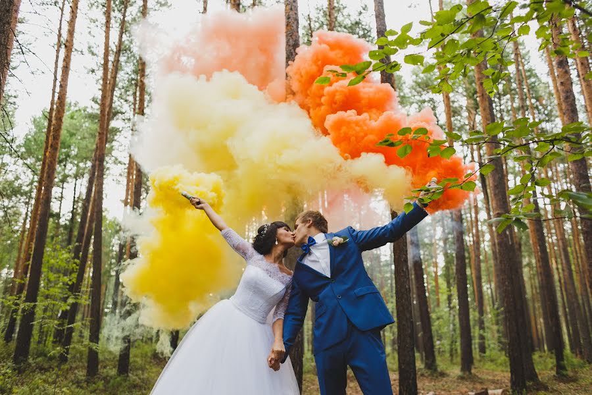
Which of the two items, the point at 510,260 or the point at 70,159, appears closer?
the point at 510,260

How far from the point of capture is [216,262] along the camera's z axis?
7.16 m

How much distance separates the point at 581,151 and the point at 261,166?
4563mm

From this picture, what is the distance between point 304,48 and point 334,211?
3235 mm

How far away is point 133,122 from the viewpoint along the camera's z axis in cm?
1426

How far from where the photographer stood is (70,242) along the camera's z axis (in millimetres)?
19469

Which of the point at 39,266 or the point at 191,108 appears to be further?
the point at 39,266

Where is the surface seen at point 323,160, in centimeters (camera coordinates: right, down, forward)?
(45, -60, 581)

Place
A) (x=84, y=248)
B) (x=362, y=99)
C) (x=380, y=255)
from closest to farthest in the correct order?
(x=362, y=99) < (x=84, y=248) < (x=380, y=255)

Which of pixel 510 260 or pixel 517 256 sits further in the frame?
pixel 517 256

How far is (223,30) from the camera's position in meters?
8.04

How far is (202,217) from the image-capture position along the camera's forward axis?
6688 millimetres

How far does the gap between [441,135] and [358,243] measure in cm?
269

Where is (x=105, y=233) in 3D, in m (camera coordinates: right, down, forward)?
(-13.43, 2.53, 25.36)

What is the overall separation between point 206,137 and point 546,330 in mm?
25755

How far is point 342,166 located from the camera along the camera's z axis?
227 inches

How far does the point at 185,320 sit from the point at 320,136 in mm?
4772

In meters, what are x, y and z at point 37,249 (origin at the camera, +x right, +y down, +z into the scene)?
(-7.38, 1.50, 10.28)

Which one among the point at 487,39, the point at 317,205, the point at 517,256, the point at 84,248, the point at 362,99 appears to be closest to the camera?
the point at 487,39

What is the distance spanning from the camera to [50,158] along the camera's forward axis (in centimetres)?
1083

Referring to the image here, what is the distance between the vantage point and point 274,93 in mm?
7309

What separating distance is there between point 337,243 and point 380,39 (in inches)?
70.1

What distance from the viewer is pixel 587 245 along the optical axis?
22.6 feet
